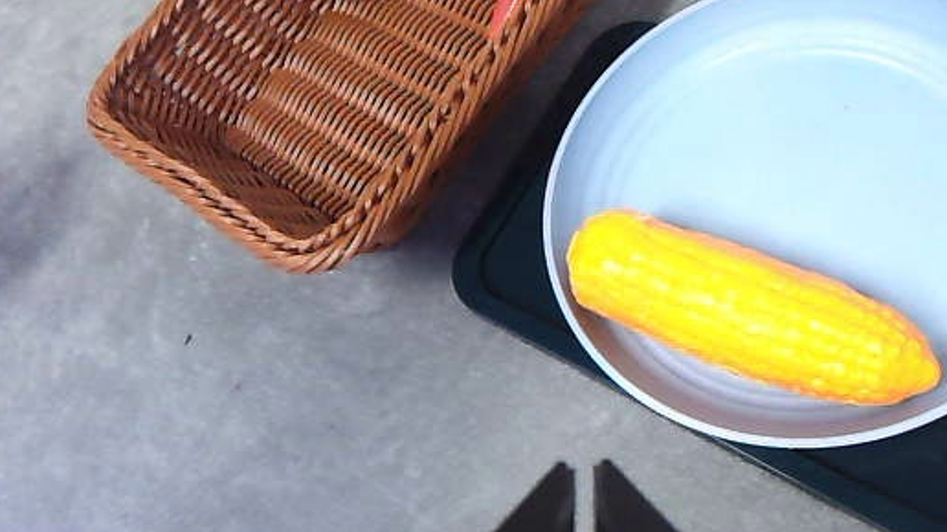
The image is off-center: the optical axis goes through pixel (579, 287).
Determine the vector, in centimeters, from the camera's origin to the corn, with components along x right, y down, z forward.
(6.6, 1.2, 27.8)

